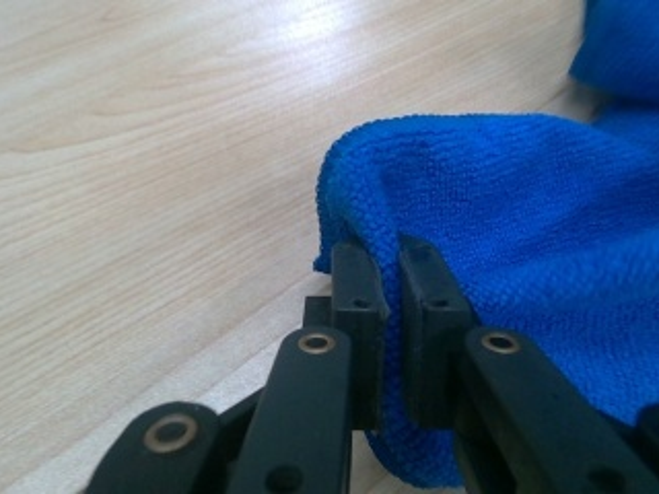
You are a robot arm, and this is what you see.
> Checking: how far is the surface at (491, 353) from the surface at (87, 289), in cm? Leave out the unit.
11.6
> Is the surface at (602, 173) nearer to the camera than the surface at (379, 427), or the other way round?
surface at (379, 427)
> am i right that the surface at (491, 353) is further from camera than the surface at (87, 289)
No.
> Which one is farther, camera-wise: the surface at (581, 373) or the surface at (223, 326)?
surface at (223, 326)
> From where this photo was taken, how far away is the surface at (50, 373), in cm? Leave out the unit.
12.0
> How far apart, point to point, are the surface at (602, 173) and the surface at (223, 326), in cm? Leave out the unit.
11.4
